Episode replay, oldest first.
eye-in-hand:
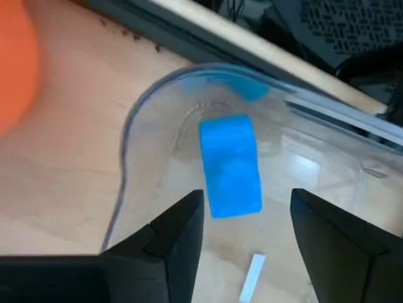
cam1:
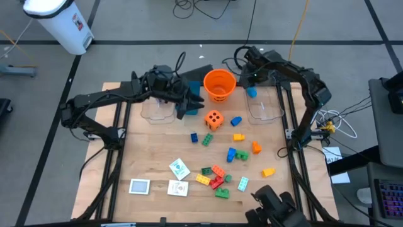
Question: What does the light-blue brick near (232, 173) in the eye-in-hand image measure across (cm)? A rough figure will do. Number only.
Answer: 3

